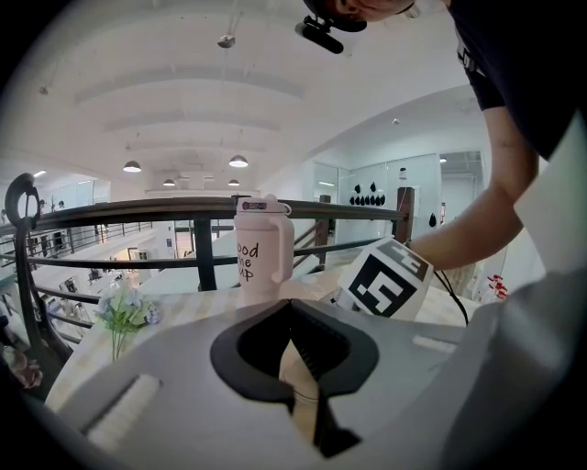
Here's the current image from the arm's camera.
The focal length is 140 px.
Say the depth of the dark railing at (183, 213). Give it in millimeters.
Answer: It's 418 millimeters away.
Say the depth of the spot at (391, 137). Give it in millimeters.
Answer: It's 2677 millimeters away.
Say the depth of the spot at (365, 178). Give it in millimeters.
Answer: It's 3682 millimeters away.
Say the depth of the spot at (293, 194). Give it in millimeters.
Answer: It's 4016 millimeters away.
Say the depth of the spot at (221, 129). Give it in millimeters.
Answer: It's 3521 millimeters away.
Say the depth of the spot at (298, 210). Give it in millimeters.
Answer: It's 614 millimeters away.
